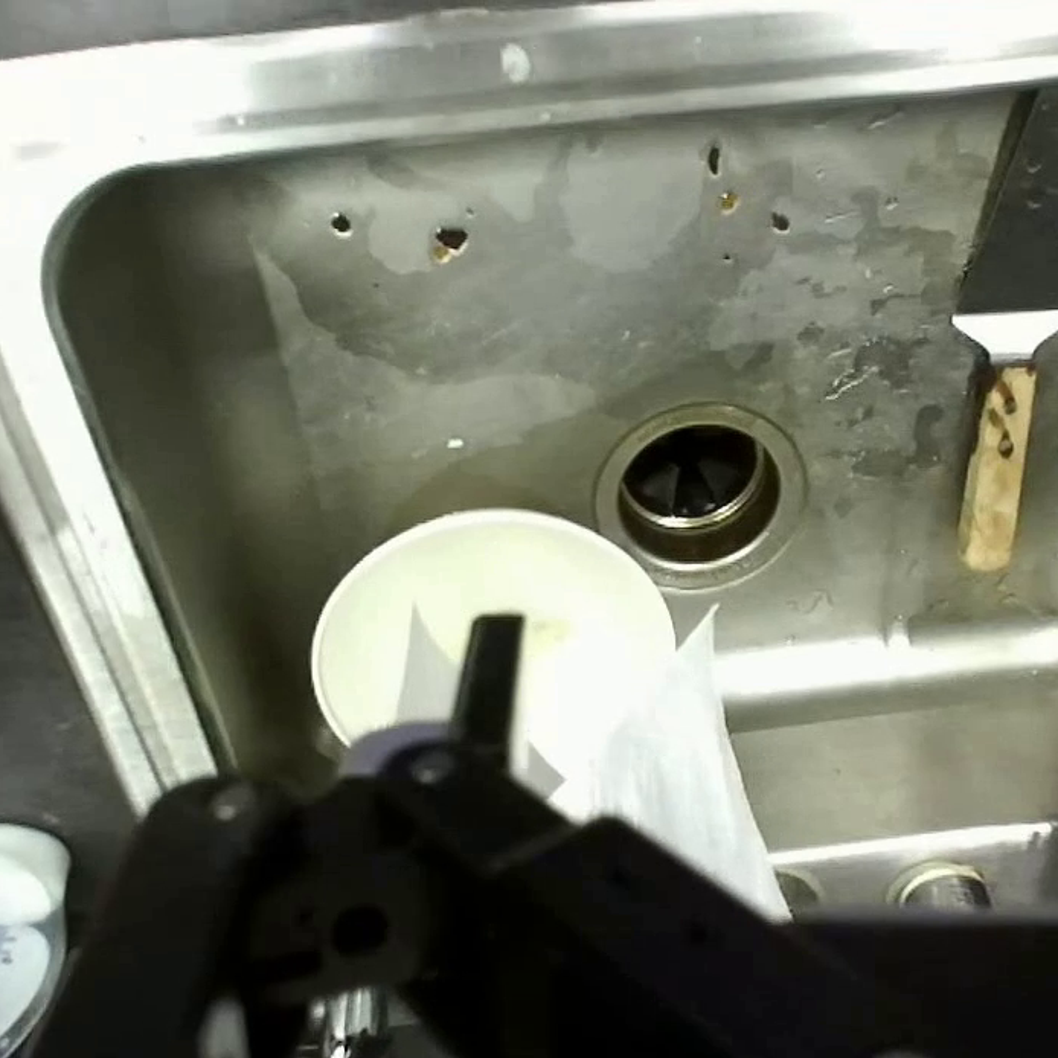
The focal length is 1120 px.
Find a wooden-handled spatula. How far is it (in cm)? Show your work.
Location: (997, 459)
Edge pixels: (957, 312), (1049, 337)
Apparent span = sqrt((1049 - 957)^2 + (337 - 312)^2) = 95 px
Actual span ≈ 4.8 cm
Depth = focal length * actual span / apparent span = 1120 * 4.8 / 95 = 56.6 cm
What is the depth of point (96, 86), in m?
0.331
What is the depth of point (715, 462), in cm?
63.6
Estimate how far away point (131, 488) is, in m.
0.414
